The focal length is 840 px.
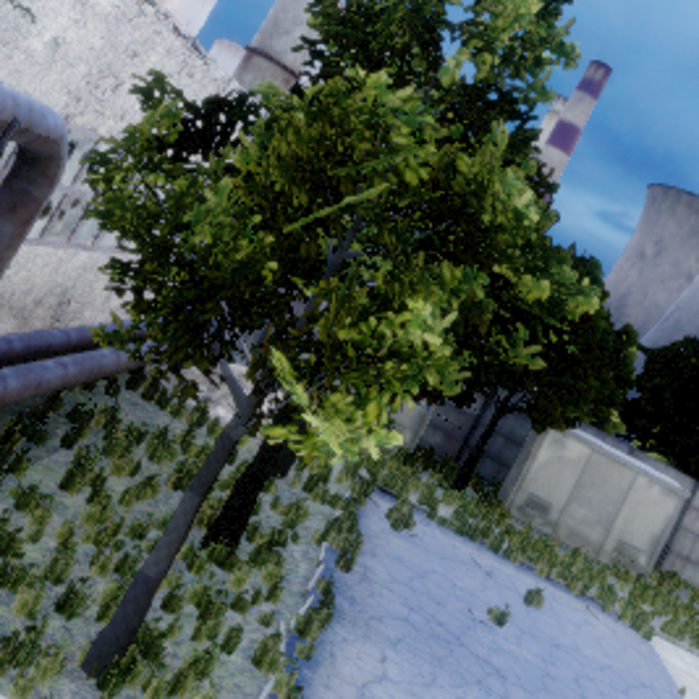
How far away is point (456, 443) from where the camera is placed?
1291 inches

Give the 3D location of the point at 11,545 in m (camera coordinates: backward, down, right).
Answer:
(-12.42, 2.36, -4.19)

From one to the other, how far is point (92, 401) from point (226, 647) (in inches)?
344

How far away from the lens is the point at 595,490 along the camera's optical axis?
94.0ft

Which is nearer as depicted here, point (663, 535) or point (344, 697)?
point (344, 697)

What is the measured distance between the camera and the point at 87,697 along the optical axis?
10.5 m

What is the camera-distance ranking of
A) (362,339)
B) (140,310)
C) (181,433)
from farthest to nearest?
(181,433), (140,310), (362,339)

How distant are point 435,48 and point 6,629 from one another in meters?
8.50

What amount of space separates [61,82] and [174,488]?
7.68 meters

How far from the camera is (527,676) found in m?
16.8

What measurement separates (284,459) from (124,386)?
444 centimetres

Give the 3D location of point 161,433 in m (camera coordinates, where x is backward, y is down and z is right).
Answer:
(-19.14, 1.54, -3.74)

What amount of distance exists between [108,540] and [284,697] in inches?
152

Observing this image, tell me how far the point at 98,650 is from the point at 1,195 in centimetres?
565

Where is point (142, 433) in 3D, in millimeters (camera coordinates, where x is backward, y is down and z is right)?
(-18524, 1483, -3969)

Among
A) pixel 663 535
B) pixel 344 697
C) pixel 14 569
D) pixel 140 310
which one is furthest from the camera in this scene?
pixel 663 535

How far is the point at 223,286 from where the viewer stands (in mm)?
9704

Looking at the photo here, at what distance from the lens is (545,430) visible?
27221mm

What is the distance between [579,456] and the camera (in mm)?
28615

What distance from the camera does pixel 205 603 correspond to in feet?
42.7

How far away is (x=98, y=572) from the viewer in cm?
1307

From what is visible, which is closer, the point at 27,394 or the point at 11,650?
the point at 11,650

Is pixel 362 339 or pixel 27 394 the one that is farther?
pixel 27 394
